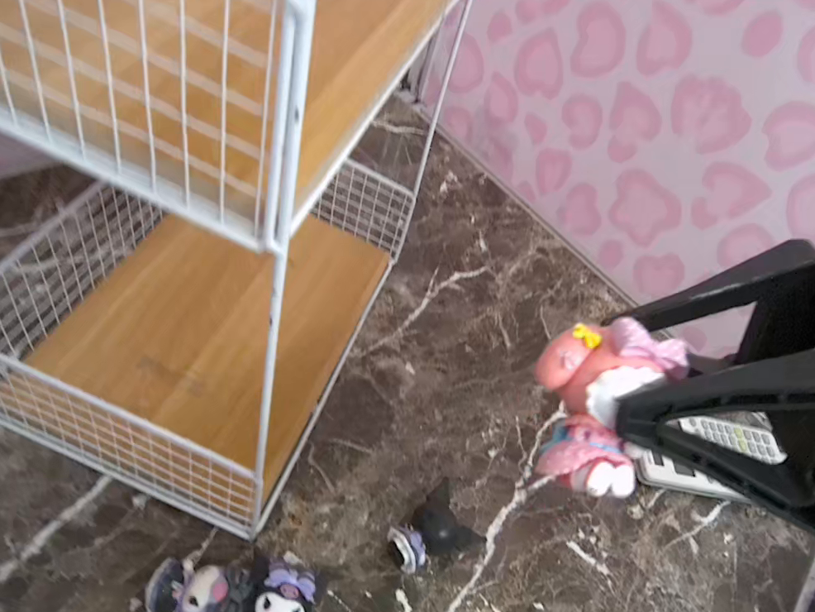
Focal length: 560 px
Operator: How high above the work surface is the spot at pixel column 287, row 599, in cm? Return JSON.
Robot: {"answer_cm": 3.1}
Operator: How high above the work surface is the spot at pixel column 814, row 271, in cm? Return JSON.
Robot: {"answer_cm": 28.7}
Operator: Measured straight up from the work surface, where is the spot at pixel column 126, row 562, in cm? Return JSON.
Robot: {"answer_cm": 0.0}
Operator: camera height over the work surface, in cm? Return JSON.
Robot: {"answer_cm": 37.7}
